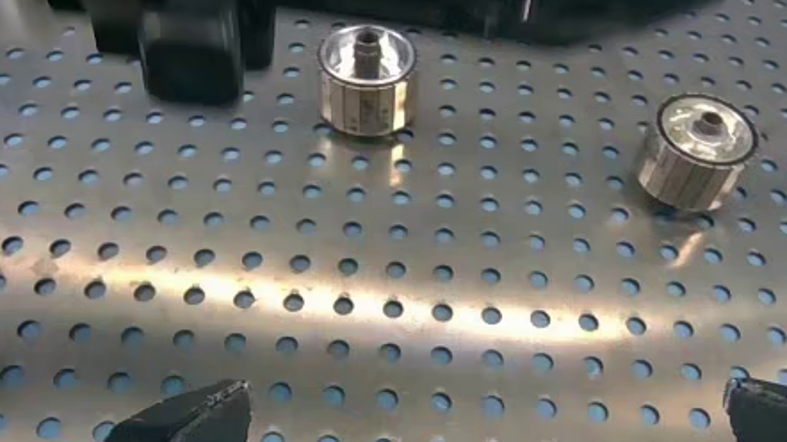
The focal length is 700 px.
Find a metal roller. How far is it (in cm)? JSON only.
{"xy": [698, 148], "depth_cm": 23.7}
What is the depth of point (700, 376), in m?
0.22
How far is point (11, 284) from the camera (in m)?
0.21
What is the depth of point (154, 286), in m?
0.22
